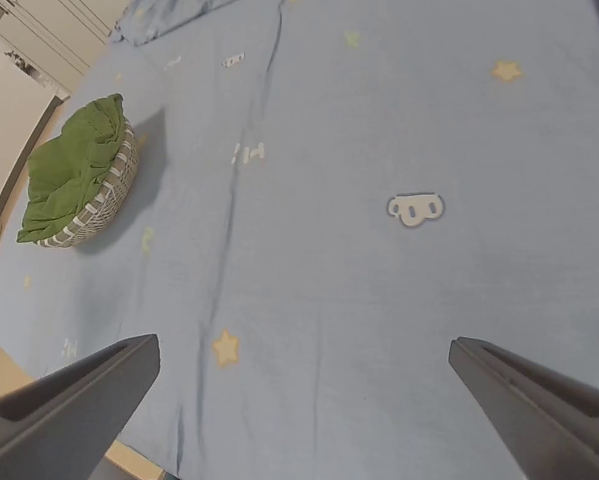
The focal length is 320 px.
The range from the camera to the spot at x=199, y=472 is 0.281 m.
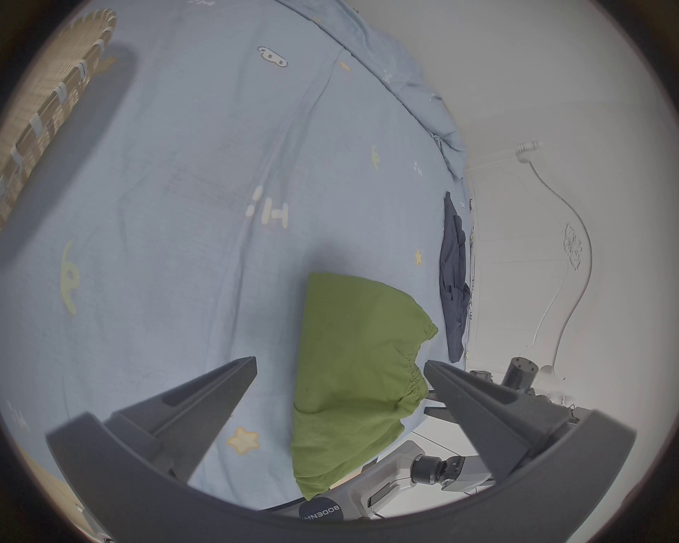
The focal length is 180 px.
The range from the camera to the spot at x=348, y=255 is 0.243 m.
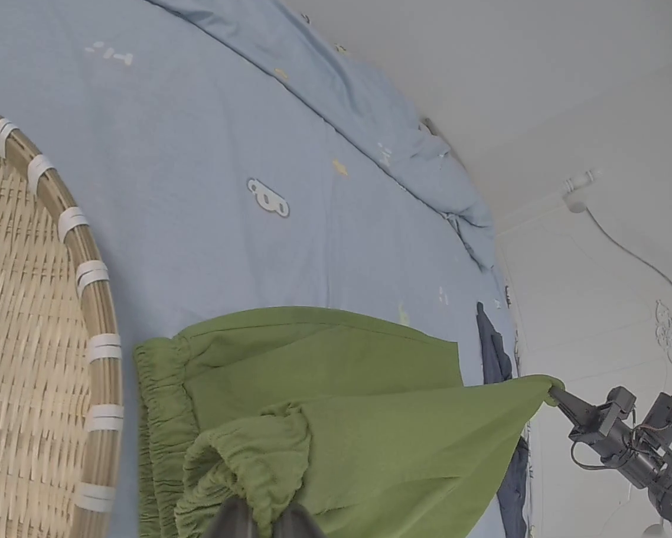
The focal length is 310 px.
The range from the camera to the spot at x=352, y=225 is 0.415 m.
